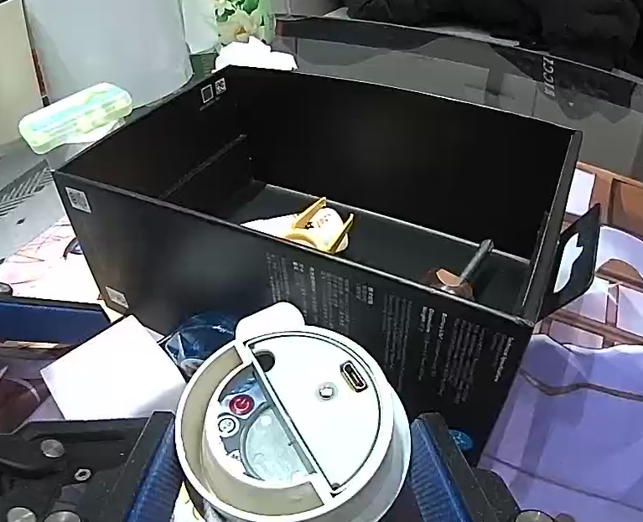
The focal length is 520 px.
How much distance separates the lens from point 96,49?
383mm

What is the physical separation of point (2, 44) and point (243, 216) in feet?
0.88

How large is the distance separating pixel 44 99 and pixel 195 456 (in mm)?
426

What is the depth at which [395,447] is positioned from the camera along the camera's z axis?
0.349ft

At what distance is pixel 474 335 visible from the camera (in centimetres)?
12.0

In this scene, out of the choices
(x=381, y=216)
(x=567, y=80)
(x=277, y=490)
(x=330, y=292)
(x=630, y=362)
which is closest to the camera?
(x=277, y=490)

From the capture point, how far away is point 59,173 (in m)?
0.18

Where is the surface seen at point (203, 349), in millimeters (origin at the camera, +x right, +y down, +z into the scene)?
(-39, 29, 165)

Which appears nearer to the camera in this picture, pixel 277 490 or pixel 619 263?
pixel 277 490

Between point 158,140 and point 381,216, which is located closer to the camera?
point 158,140

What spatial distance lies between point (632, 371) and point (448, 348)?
0.377 ft

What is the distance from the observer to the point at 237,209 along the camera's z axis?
0.28 metres

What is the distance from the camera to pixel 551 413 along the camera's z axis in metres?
0.17

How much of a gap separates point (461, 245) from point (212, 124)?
13.8 cm

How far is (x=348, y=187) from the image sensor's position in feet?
0.86

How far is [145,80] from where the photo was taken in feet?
1.38

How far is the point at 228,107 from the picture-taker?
0.855ft

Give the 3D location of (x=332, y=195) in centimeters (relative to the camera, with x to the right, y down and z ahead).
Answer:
(0.6, -3.5, 27.1)

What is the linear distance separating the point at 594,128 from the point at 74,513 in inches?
16.37

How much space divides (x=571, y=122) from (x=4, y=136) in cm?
46.6

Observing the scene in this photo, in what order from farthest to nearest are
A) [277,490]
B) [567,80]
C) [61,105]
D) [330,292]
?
[567,80] > [61,105] > [330,292] > [277,490]

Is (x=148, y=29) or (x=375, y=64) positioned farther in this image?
(x=375, y=64)

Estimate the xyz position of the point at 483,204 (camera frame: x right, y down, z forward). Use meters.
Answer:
(0.074, -0.027, 0.228)
